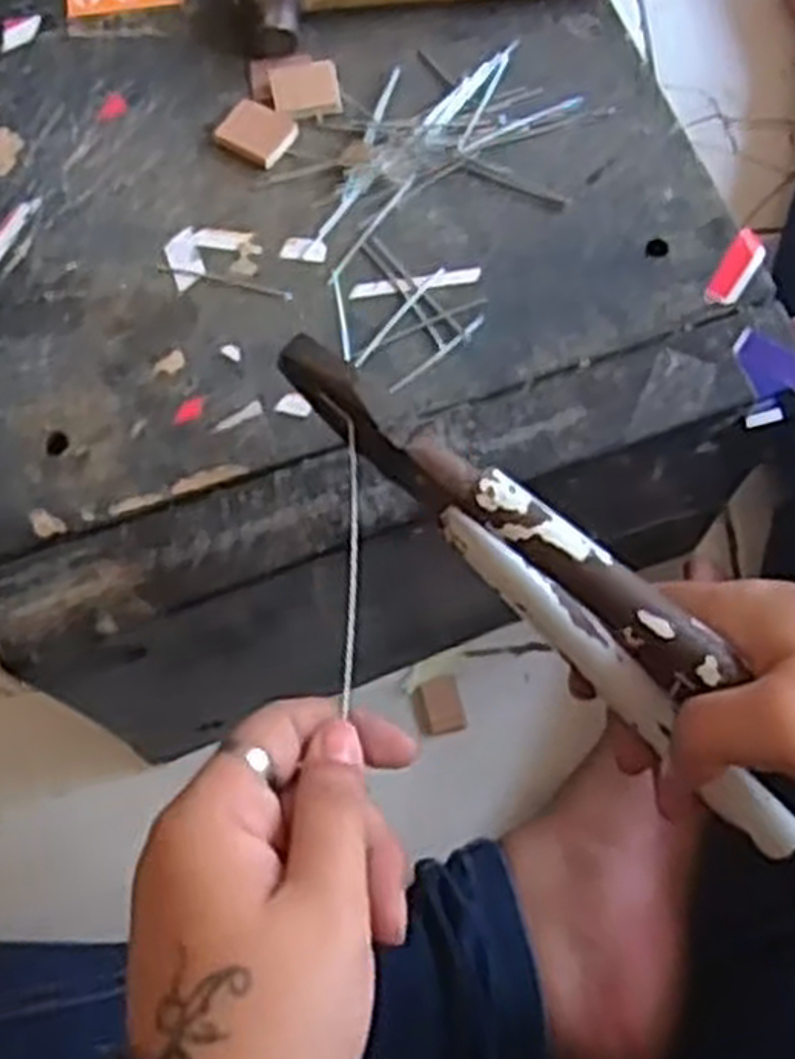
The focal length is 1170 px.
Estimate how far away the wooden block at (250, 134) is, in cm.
43.1
